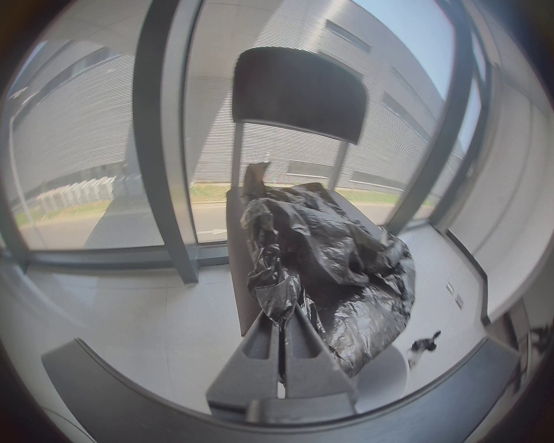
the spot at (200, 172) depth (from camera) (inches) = 18.1
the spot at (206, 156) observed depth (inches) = 17.2
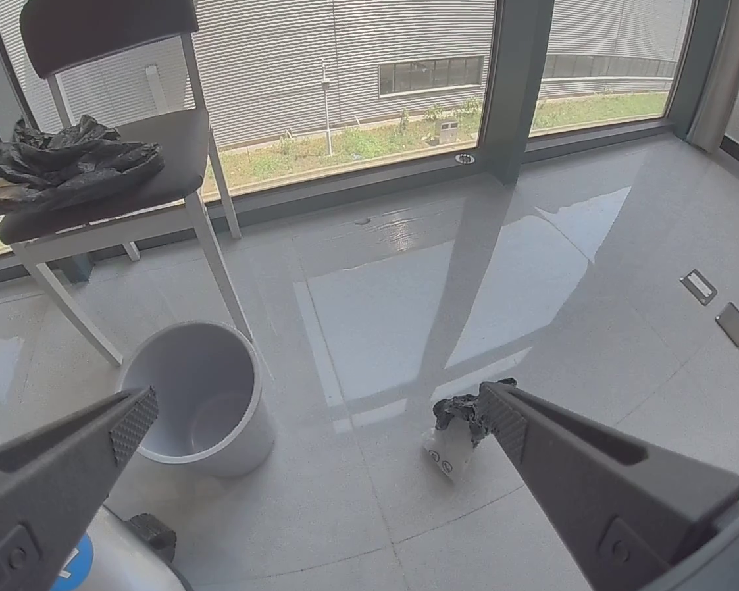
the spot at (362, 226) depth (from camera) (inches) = 40.3
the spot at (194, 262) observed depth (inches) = 35.6
